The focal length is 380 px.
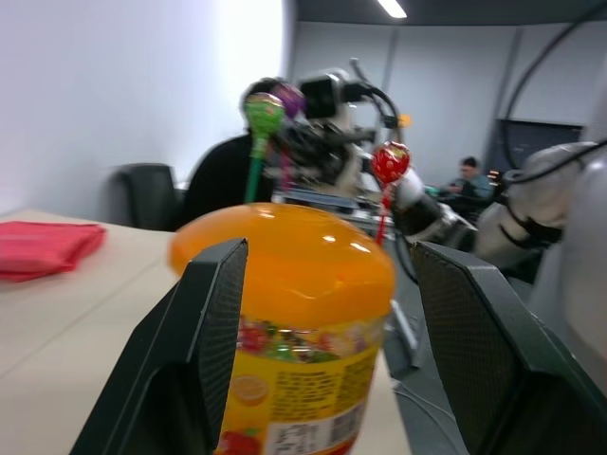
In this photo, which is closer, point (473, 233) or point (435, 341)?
point (435, 341)

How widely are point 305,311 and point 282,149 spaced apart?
0.187 meters

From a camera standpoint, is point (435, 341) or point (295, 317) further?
point (295, 317)

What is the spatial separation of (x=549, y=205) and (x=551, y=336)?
1.177 feet

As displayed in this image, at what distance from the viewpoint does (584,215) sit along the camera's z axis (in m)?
0.313

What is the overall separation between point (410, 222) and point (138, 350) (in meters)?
0.409

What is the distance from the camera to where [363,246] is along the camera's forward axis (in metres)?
0.234

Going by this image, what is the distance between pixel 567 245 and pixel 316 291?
262 mm

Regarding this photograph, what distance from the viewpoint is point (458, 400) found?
0.075m

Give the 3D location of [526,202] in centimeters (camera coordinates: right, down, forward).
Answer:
(22.8, -2.8, 37.7)

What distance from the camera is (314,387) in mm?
206

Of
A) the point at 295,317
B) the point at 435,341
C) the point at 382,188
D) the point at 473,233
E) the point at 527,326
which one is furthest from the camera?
the point at 473,233

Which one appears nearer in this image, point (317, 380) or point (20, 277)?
point (317, 380)

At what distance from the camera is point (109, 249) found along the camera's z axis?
692mm

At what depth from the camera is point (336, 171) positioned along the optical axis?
354 mm

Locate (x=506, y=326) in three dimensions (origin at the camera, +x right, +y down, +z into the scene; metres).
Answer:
(0.035, 0.017, 0.064)

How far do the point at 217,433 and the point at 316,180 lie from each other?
11.59 inches

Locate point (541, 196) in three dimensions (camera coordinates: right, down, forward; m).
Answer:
(0.234, -0.032, 0.364)

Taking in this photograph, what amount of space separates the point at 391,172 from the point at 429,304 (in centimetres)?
19.6

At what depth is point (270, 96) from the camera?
10.78 inches

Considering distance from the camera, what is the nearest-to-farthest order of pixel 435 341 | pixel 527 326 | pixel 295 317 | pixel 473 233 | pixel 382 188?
1. pixel 527 326
2. pixel 435 341
3. pixel 295 317
4. pixel 382 188
5. pixel 473 233

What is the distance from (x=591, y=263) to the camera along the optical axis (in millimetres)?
300

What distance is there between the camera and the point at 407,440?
34.4cm
